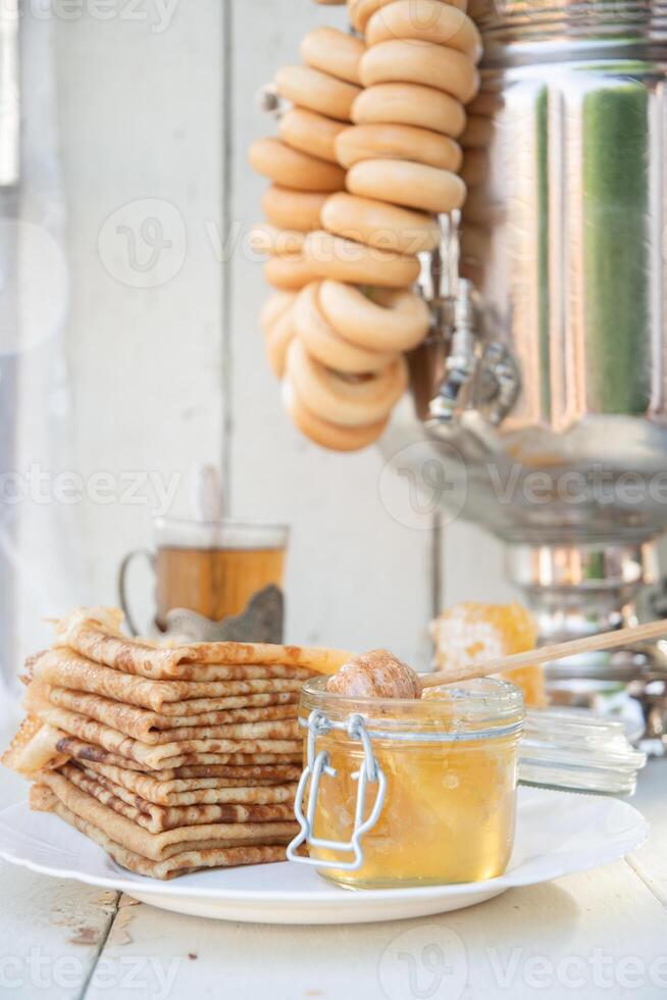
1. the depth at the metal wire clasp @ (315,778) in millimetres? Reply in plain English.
665 millimetres.
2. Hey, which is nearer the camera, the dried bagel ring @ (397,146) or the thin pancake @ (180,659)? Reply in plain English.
The closer one is the thin pancake.
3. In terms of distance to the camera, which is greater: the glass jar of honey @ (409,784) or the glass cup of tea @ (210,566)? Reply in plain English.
The glass cup of tea is the farther one.
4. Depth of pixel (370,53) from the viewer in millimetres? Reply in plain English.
Around 921 millimetres.
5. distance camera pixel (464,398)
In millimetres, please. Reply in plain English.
About 954 millimetres.
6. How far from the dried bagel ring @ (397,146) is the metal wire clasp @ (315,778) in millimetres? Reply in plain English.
Close to 385 millimetres.
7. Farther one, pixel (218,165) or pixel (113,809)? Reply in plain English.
The more distant is pixel (218,165).
